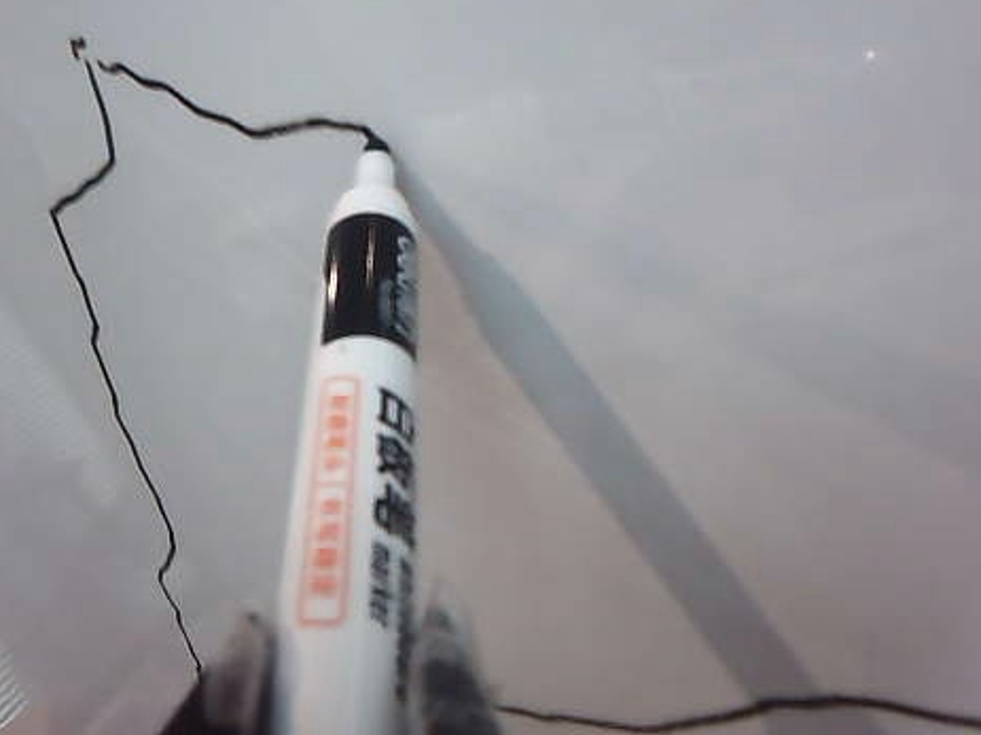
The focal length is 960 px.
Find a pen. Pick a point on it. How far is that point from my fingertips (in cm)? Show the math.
Where the fingertips would meet: at (343, 632), depth ~ 9.6 cm
Pen: at (354, 452), depth ~ 10.9 cm
Forward = object depth - fingertip depth = 10.9 - 9.6 = 1.3 cm
Right of the fingertips ~ 0.0 cm
Down from the fingertips ~ -1.5 cm
Total distance = sqrt(forward**2 + right**2 + down**2) = sqrt(1.3**2 + 0.0**2 + (-1.5)**2) = 2.0 cm
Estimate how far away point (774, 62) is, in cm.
13.4
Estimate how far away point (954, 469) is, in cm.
15.2
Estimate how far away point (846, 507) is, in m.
0.17
